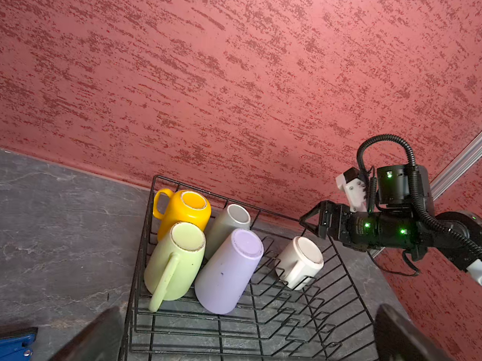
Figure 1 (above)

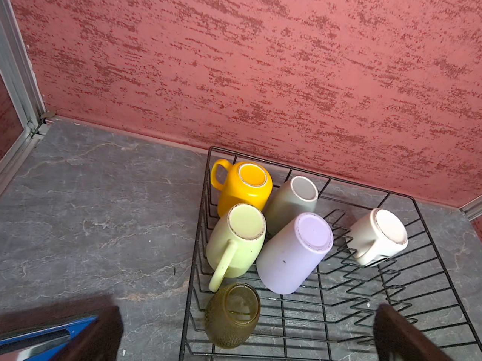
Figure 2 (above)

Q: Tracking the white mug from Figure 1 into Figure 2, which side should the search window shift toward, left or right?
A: right
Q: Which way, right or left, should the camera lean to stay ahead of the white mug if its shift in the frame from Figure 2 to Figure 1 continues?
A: left
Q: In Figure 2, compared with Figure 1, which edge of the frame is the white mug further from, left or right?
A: left
